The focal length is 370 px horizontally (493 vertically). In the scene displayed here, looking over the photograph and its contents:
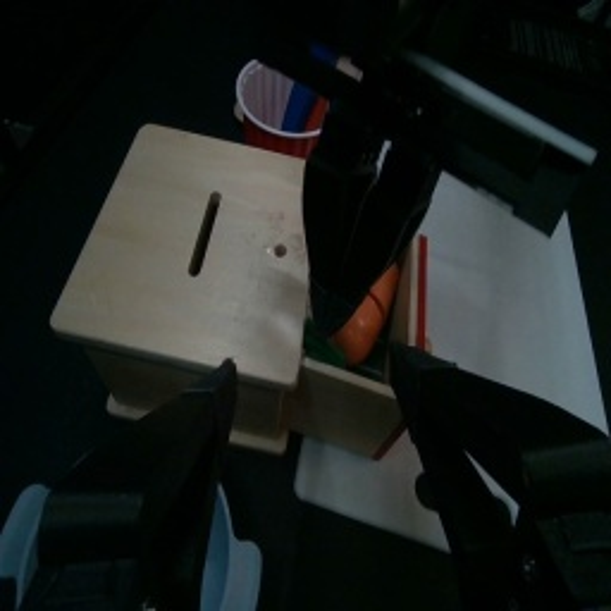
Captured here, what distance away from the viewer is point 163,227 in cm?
25.8

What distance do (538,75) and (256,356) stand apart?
0.64 meters

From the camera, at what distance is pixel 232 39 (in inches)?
23.00

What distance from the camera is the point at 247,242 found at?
0.26 m

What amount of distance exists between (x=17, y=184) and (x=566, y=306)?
0.62 metres

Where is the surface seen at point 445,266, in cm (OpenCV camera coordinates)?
(16.0, -3.5, 40.6)

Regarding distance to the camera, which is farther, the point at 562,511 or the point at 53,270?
the point at 53,270

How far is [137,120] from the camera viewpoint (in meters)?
0.48

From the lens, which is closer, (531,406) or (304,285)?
(531,406)

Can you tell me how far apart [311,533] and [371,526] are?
0.05 m

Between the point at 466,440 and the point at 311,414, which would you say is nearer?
the point at 466,440

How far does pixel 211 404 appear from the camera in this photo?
0.373ft

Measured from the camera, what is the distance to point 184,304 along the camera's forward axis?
0.766 ft

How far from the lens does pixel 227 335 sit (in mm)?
227

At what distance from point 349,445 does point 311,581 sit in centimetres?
7.8

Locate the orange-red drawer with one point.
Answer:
(371,311)

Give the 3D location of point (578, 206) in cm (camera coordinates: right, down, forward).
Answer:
(36.2, -9.9, 47.6)

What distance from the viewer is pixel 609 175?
51.1 cm
